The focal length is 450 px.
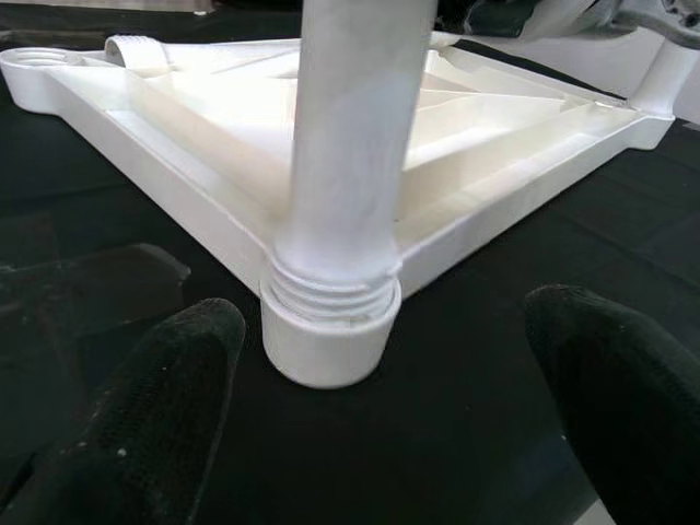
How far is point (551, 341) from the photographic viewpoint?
87 millimetres

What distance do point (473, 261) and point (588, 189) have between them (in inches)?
7.27

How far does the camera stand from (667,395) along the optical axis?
0.063 m

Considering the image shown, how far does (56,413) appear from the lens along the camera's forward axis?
0.140 metres

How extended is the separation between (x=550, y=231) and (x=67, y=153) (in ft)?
1.045

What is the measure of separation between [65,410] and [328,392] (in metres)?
0.087

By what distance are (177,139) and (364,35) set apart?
19.4 cm

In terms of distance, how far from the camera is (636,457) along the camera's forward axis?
0.067 meters

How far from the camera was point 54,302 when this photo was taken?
0.176 metres

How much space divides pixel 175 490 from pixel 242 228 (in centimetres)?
13.7

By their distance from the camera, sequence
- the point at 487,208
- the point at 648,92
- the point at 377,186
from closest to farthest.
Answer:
the point at 377,186, the point at 487,208, the point at 648,92

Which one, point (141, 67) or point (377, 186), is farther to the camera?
point (141, 67)

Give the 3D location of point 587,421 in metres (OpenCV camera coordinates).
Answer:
(0.042, 0.028, 0.076)

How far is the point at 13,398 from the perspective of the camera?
0.140m

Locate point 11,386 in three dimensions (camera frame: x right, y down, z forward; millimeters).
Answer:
(-111, 41, 144)

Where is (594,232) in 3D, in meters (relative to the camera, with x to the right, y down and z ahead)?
(0.170, -0.021, 0.305)

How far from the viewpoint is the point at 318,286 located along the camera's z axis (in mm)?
143

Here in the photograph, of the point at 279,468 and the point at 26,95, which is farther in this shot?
the point at 26,95

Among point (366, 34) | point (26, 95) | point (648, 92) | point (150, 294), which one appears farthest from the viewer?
point (648, 92)

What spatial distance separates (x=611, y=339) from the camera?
74mm

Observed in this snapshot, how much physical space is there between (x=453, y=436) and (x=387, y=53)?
0.127 metres

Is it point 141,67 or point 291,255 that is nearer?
point 291,255

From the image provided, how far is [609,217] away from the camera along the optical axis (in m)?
0.328
